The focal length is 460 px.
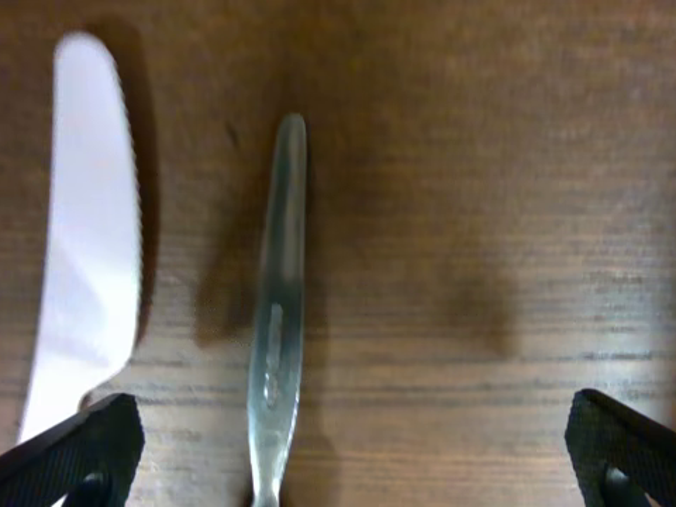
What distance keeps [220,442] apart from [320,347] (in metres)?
0.040

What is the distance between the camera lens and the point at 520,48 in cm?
9.1

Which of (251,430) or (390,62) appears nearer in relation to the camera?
(390,62)

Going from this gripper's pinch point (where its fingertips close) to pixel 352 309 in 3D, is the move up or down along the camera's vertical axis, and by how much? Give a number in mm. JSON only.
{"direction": "up", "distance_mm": 21}

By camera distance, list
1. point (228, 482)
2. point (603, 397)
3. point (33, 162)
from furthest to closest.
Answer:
point (228, 482), point (33, 162), point (603, 397)

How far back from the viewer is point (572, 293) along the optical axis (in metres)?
0.104

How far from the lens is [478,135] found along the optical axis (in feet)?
0.316

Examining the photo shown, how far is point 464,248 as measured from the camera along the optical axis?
103 mm

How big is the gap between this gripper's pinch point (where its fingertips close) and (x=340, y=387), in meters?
0.020

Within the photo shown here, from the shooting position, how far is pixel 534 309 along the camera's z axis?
0.346ft

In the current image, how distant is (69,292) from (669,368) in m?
0.146

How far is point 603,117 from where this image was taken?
9.3 cm

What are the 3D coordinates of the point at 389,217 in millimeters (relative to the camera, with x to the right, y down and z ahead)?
(12, -8, 103)

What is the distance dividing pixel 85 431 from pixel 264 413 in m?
0.046

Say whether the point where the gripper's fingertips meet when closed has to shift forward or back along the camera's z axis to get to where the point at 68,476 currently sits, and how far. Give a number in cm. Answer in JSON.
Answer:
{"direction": "back", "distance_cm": 2.1}

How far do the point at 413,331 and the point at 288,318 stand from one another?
3.0cm

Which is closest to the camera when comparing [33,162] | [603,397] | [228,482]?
[603,397]

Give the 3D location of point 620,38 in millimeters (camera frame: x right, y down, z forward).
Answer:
(57, -43, 89)

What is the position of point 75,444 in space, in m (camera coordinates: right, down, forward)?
(-0.043, 0.031, 0.076)

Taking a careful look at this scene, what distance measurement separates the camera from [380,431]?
118 mm

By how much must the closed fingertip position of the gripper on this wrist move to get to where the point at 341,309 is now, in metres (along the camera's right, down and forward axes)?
(-0.002, -0.021, 0.014)

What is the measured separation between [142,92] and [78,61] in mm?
14

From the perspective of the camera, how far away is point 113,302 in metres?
0.112

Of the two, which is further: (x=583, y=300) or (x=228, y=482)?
(x=228, y=482)

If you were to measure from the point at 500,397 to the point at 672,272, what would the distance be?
4.9 cm

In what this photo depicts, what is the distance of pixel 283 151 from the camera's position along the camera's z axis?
98mm
